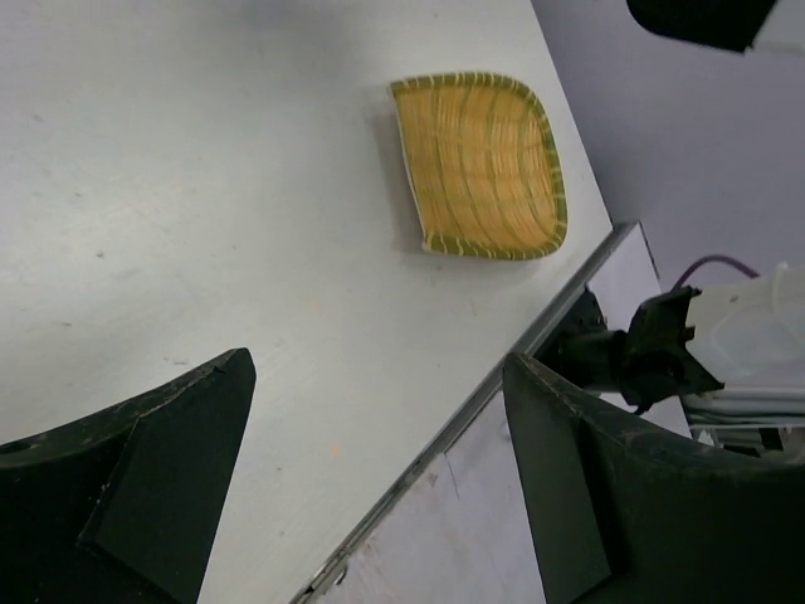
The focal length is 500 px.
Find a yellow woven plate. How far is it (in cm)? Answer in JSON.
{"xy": [482, 160], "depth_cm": 45.6}
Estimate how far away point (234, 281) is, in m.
0.289
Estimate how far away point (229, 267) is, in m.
0.287
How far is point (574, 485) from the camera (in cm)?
9.0
